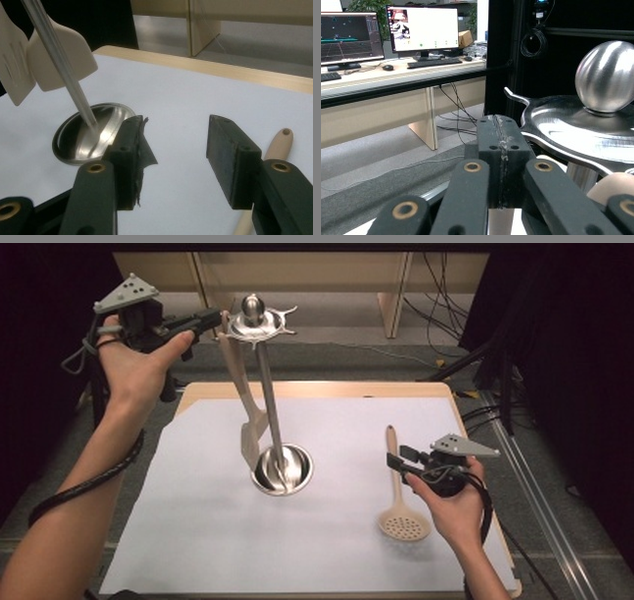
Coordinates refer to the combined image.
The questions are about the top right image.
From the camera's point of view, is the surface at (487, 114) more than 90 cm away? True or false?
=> True
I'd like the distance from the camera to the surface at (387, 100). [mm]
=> Depth: 1537 mm.
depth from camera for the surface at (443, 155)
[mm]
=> Estimated at 1875 mm.
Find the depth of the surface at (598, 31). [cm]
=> Depth: 109.7 cm.
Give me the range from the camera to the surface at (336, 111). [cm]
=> The camera is 135.3 cm from the surface at (336, 111).
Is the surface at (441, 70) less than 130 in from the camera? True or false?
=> True
